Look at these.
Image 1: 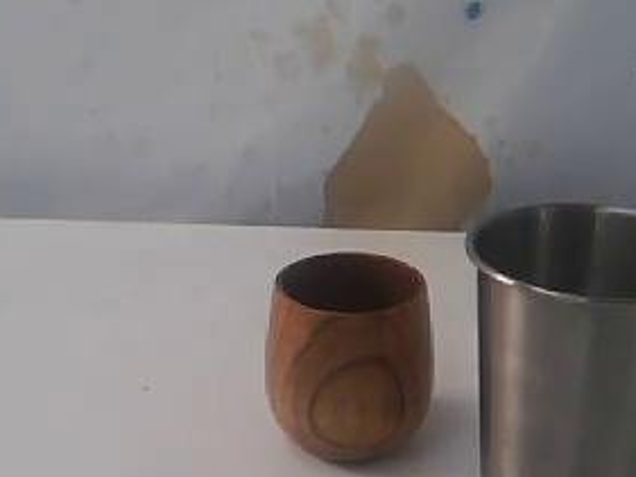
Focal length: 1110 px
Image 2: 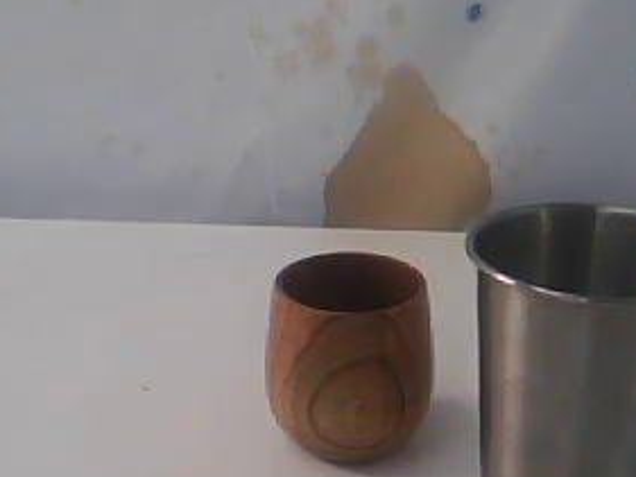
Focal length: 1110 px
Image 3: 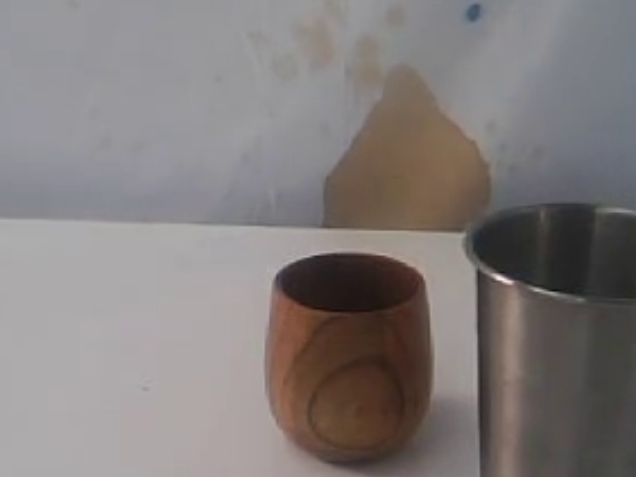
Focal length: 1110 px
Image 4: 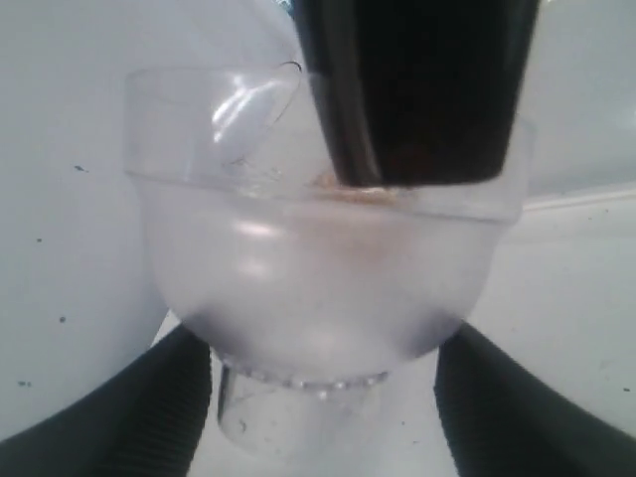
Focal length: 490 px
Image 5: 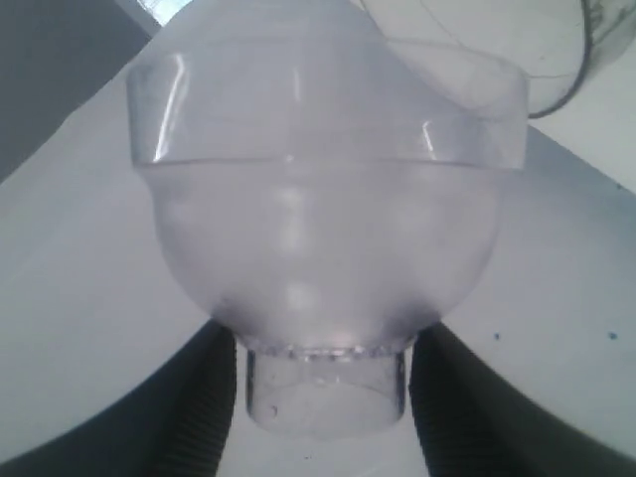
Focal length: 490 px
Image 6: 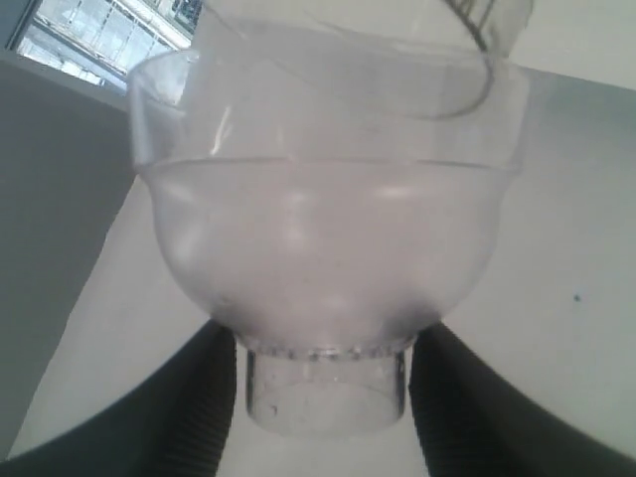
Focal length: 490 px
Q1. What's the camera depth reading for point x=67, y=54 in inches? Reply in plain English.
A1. Its depth is about 108.7 inches.

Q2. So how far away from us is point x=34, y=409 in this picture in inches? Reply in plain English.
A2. Close to 23.4 inches.

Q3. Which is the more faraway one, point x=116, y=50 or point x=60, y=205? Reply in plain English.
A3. It would be point x=116, y=50.

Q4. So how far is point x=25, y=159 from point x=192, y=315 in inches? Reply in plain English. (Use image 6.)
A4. Approximately 20.3 inches.

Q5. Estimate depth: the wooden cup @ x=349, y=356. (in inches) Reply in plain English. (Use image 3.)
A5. It's roughly 18.0 inches from the lens.

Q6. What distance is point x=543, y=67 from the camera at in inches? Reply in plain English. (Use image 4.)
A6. Maybe 16.1 inches.

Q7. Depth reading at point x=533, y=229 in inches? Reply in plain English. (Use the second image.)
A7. 17.4 inches.

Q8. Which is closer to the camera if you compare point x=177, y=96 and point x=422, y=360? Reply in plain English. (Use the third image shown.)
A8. Point x=422, y=360, it seems.

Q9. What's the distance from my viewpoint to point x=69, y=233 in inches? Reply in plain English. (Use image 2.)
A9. Roughly 29.8 inches.

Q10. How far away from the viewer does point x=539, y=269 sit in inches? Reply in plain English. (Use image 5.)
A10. Its depth is about 16.7 inches.

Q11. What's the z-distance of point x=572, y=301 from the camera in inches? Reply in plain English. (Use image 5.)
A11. Roughly 16.1 inches from the viewpoint.

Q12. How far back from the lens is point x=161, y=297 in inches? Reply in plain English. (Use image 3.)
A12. That's 25.9 inches.

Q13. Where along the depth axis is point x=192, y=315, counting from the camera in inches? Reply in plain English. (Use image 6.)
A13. Estimated at 21.0 inches.

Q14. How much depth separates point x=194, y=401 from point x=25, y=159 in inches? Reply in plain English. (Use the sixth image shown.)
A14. Around 29.7 inches, I think.

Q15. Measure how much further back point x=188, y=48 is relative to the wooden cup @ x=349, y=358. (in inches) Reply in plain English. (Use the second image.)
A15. Around 11.5 inches, I think.

